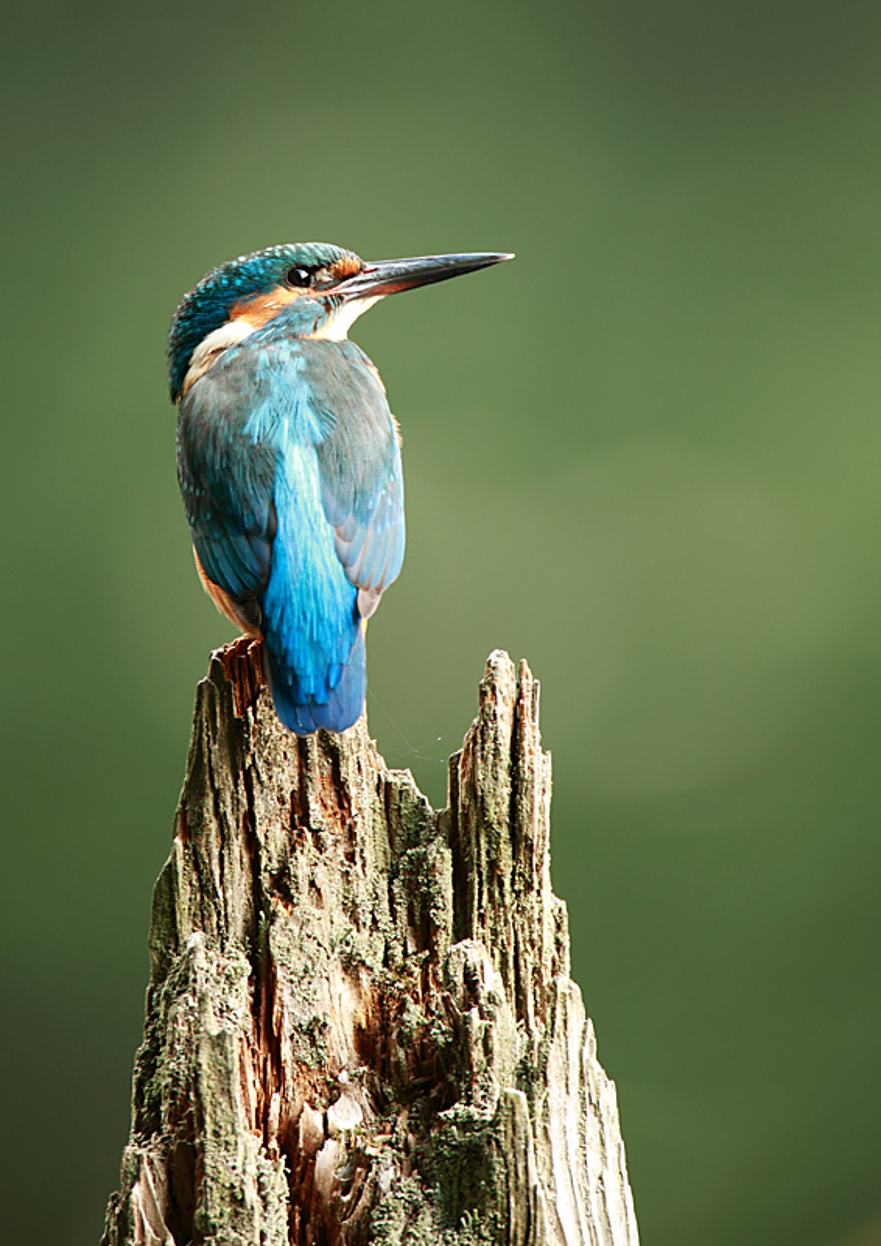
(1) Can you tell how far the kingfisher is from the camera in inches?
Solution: 17.7in
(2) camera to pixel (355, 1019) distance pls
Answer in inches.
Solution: 15.7in
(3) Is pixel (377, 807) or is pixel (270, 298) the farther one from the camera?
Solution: Pixel (270, 298)
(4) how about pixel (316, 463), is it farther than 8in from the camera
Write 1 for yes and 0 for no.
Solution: 1
